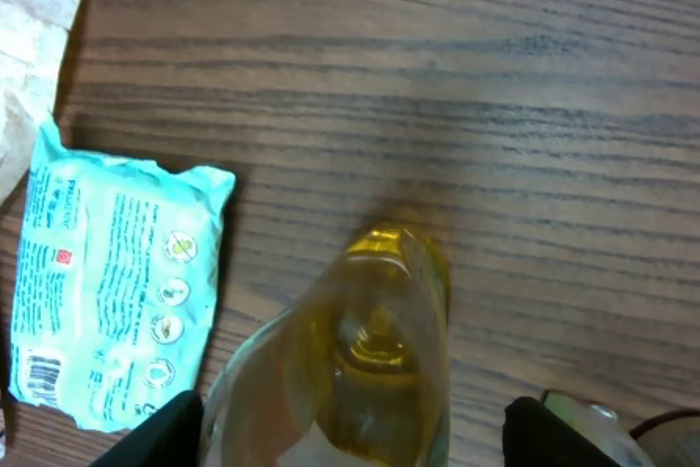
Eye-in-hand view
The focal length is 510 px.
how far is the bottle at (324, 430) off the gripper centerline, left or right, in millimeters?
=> 6 mm left
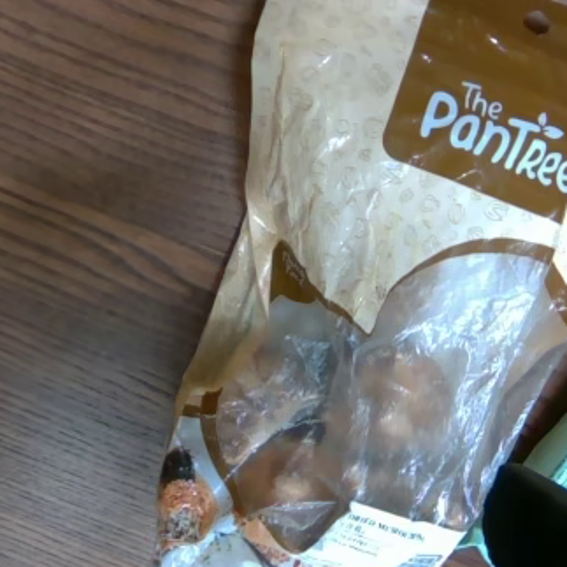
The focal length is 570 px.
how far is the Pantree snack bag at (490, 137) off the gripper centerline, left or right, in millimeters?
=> 81 mm right
